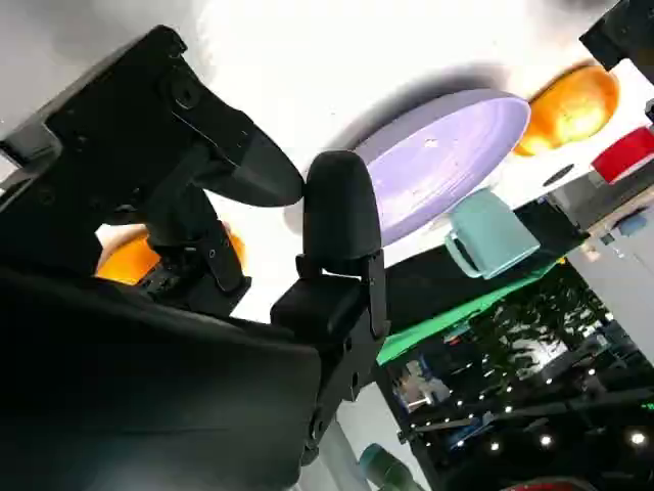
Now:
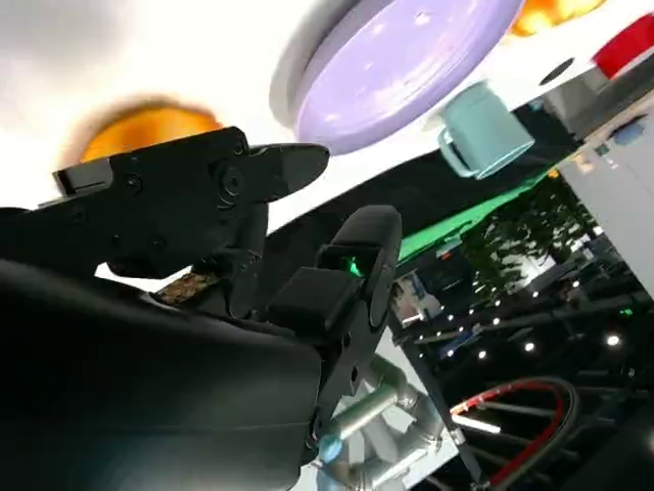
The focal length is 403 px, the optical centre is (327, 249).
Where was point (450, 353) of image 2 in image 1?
[459, 443]
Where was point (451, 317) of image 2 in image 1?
[460, 402]
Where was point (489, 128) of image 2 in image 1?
[496, 231]
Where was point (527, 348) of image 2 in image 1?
[543, 441]
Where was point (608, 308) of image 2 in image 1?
[628, 401]
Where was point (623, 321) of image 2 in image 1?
[646, 417]
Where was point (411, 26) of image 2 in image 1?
[420, 149]
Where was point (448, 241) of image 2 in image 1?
[456, 327]
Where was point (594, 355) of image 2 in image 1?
[618, 454]
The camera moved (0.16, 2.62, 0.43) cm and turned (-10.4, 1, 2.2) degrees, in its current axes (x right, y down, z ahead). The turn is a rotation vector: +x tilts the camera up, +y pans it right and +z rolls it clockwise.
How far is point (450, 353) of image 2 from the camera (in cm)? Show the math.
Same point in image 1: (459, 443)
Lens distortion: small
With the camera's turn undone = (459, 443) rotated by (10.4, -1, -2.2) degrees = (448, 354)
Shift in x = 448 - 450 = -2 px, too small to triangulate
Estimated depth ≈ 475.9 cm
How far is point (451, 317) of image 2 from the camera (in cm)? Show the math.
Same point in image 1: (460, 402)
Lens distortion: small
With the camera's turn undone = (460, 402) rotated by (10.4, -1, -2.2) degrees = (450, 318)
Shift in x = 450 - 451 = -1 px, too small to triangulate
Estimated depth ≈ 464.3 cm
